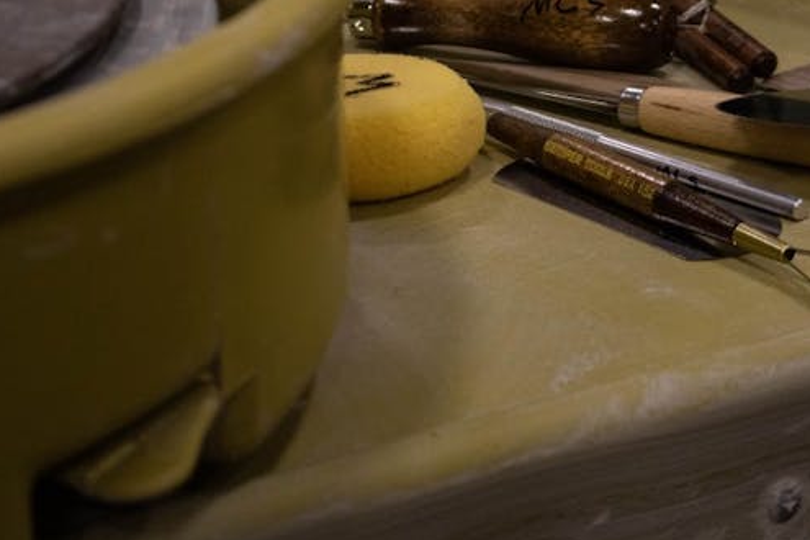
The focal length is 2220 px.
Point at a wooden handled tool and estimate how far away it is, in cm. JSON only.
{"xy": [691, 117], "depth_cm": 78.2}
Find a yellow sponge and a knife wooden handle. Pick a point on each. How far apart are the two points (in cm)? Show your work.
Yellow sponge: at (406, 125), depth ≈ 73.4 cm
Knife wooden handle: at (527, 25), depth ≈ 83.5 cm
Difference in the image plane ≈ 5.5 cm
Depth difference = 83.5 − 73.4 = 10.1 cm
Distance = √(difference in the image plane² + depth difference²) = √(5.5² + 10.1²) = 11.5 cm
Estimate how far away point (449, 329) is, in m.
0.668
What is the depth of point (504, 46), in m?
0.845
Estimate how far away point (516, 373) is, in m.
0.644
